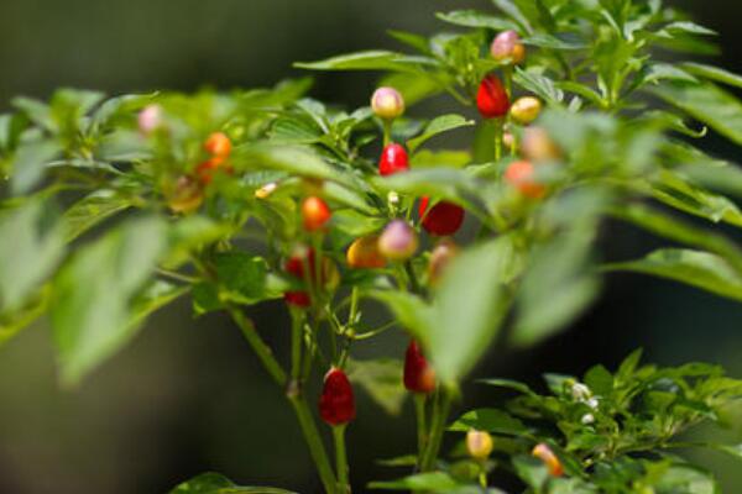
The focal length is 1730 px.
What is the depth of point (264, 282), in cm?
55.2
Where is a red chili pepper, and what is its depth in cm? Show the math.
Position in the image: (336, 399)
Opposite edges: (335, 367), (338, 424)
Size in the image = √((338 − 335)² + (424 − 367)²) = 57 px
Actual size ≈ 2.0 cm
Distance from the camera = focal length × actual size / size in the image = 1730 × 2.0 / 57 = 60.7 cm
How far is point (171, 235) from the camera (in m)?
0.487
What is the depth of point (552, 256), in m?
0.449
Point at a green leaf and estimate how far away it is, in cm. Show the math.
Position in the image: (103, 295)
Opposite edges: (62, 380), (144, 219)
Size in the image = √((144 − 62)² + (380 − 219)²) = 181 px
Actual size ≈ 4.9 cm
Distance from the camera = focal length × actual size / size in the image = 1730 × 4.9 / 181 = 46.8 cm
